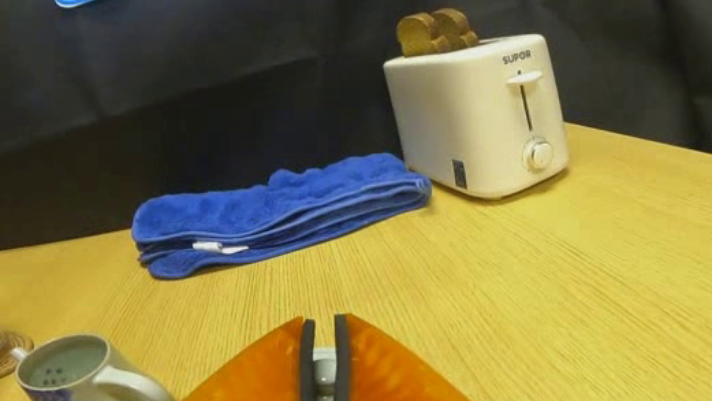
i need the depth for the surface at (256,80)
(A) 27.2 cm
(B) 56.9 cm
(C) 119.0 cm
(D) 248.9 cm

(B) 56.9 cm

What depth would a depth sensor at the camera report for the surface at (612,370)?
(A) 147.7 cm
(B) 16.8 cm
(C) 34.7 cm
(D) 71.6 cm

(B) 16.8 cm

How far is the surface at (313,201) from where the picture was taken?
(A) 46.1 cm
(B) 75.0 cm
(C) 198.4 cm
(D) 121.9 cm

(A) 46.1 cm

